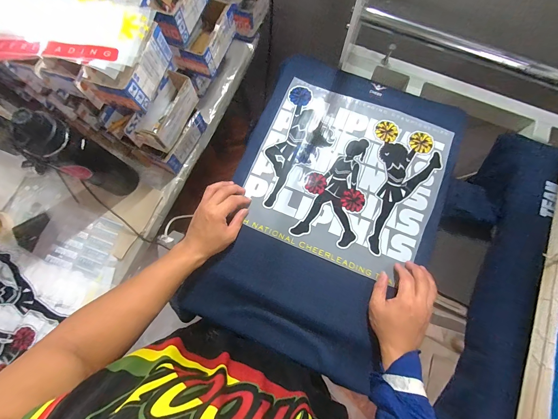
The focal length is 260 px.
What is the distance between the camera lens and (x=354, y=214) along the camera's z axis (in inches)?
20.43

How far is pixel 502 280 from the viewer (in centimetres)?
51.7

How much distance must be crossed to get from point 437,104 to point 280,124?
35.9 cm

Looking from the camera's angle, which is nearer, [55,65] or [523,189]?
[55,65]

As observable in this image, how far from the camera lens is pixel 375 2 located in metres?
0.83

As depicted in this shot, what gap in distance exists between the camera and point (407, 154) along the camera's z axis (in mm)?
553

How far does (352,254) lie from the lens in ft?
1.64

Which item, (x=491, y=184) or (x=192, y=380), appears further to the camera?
(x=491, y=184)

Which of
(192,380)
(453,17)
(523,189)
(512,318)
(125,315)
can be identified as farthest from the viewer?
(453,17)

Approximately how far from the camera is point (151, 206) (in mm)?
658

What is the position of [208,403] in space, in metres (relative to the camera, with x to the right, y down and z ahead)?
(-0.061, 0.168, 0.227)

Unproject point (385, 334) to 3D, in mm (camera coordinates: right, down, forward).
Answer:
(172, 201, 423)

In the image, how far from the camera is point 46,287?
61.6 cm

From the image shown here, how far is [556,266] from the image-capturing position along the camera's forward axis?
40.7 centimetres

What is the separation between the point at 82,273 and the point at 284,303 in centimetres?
49.5

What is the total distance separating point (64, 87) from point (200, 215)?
38.7cm

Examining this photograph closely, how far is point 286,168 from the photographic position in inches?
21.40

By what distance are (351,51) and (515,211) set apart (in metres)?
0.58

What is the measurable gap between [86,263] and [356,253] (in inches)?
24.54

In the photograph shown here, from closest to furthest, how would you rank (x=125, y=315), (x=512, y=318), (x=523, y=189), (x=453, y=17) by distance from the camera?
1. (x=125, y=315)
2. (x=512, y=318)
3. (x=523, y=189)
4. (x=453, y=17)

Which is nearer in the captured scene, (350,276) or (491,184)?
(350,276)

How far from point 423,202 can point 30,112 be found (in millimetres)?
698

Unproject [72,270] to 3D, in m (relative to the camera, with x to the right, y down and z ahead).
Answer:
(-0.491, 0.144, 0.623)
